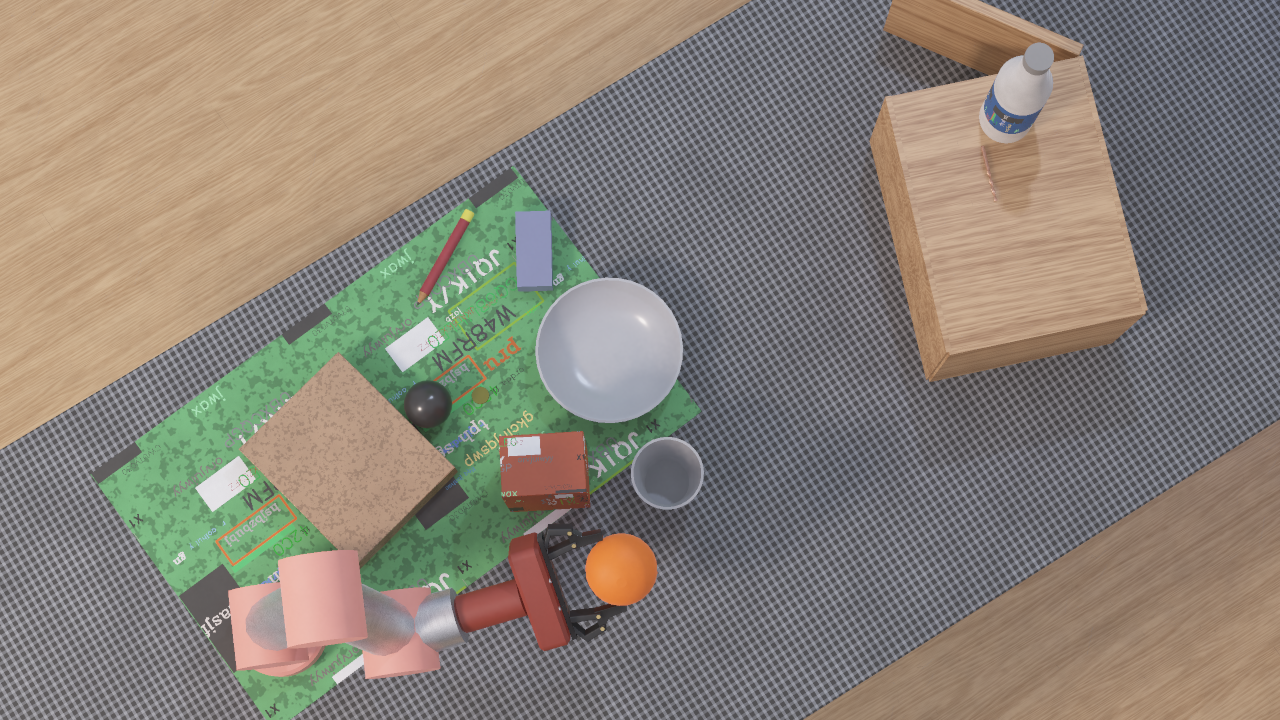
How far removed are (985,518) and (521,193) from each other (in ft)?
2.22

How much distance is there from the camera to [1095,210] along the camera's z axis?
2.57m

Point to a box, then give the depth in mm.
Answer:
(544,471), 2555 mm

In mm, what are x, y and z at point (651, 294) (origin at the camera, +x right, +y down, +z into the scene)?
(14, -77, 2710)

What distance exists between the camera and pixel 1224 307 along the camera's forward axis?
274.8 cm

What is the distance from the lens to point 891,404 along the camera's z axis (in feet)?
8.96

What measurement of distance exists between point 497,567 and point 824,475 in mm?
400

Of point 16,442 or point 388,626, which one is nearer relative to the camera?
point 388,626

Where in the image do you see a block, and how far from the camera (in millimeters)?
(534, 251), 2733 millimeters

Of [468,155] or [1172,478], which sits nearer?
[1172,478]

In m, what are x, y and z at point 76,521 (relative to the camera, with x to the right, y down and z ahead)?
(-0.665, 0.191, 2.714)

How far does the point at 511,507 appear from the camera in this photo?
2658 millimetres

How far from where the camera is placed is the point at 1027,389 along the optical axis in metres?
2.73

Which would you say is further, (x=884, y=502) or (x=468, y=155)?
(x=468, y=155)

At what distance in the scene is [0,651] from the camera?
8.822 feet

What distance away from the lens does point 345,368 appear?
269.3 cm

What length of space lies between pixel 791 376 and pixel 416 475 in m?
0.46

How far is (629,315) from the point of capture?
274.1 cm

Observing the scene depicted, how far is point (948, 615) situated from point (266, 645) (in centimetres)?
78.8
